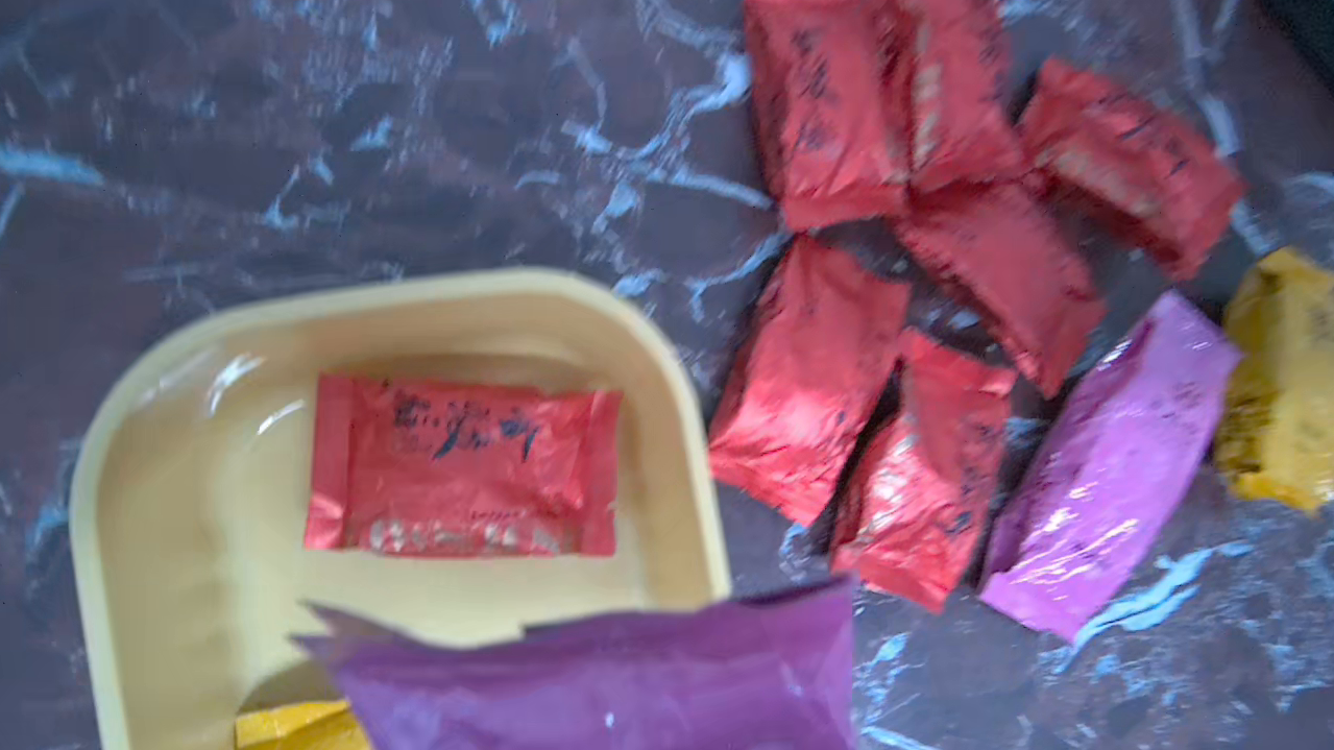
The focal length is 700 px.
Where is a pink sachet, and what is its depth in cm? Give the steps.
Pixel: (1122, 451)
Edges: (1021, 622), (1204, 316)
Apparent span = sqrt((1204 - 1021)^2 + (622 - 316)^2) = 357 px
Real span: about 14.3 cm
Distance = focal length * real span / apparent span = 700 * 14.3 / 357 = 28.0 cm
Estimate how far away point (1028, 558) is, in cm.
29.4
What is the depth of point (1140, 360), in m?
0.287
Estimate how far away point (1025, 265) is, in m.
0.293
